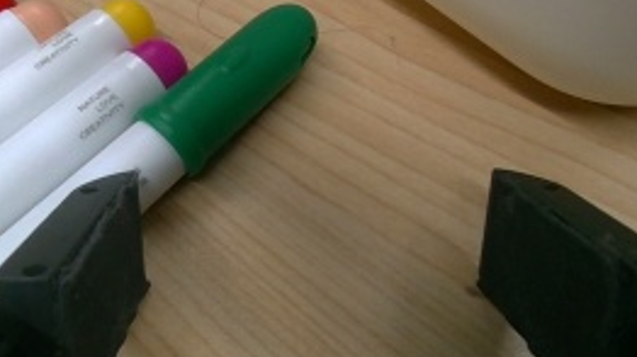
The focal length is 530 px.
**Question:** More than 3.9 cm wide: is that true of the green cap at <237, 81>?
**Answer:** No

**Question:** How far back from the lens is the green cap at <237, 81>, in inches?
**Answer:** 4.5 in

